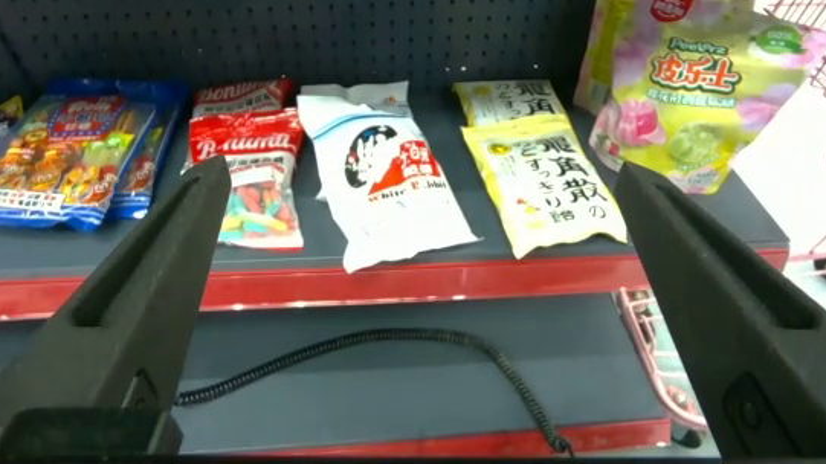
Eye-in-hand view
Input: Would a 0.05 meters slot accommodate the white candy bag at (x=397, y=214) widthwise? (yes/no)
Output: no
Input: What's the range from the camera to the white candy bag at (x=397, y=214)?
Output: The white candy bag at (x=397, y=214) sits about 0.457 meters away.
